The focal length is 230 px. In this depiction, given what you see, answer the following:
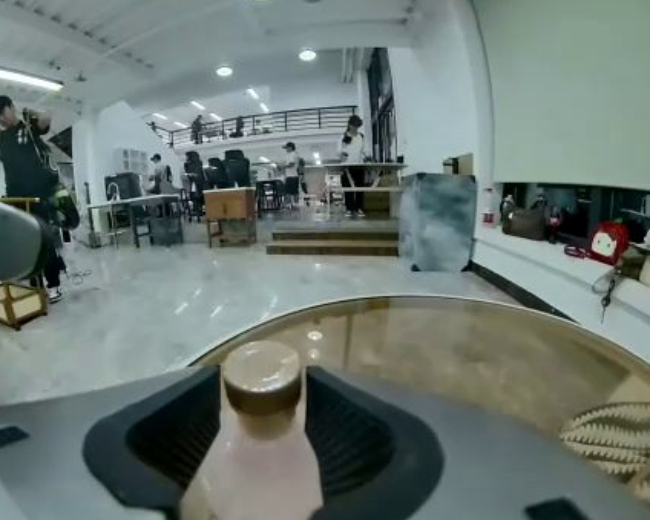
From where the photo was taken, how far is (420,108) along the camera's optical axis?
8.751 ft

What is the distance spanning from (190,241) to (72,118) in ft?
11.998

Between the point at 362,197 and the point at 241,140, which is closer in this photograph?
the point at 362,197

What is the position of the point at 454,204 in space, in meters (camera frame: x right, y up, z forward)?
(1.064, 0.430, 1.821)

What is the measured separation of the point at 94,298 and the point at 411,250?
2546 mm

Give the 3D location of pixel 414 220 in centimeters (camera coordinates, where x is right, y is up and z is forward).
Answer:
(74.5, 32.0, 191.2)

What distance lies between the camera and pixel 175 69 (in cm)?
225.9

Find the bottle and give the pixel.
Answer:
(255, 464)

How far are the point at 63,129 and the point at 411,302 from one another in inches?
249.55

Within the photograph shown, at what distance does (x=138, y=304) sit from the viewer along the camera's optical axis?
3.784ft

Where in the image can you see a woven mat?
(627, 441)

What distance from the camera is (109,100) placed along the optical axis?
228.2 cm

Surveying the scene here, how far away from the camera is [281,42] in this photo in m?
2.264

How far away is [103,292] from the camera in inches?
48.67

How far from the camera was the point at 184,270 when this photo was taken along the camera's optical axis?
1.808m

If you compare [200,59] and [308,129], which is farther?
[308,129]

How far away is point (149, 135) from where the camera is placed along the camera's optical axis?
3.801m

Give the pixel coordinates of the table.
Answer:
(434, 325)

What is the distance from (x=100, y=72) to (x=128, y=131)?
6.077 feet

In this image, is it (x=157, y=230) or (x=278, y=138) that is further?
(x=278, y=138)
